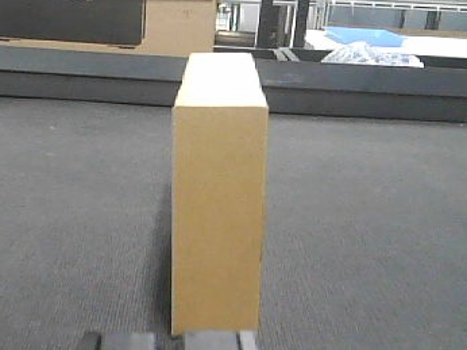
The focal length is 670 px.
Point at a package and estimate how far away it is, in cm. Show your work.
Pixel: (219, 195)
Opposite edges: (172, 193), (265, 193)
Apparent size = 265 - 172 = 93 px
Real size ≈ 5.5 cm
Distance from the camera = focal length × real size / apparent size = 670 × 5.5 / 93 = 39.6 cm
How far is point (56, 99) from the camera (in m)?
1.053
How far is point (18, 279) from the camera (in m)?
0.486
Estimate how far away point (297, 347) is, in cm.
41.9
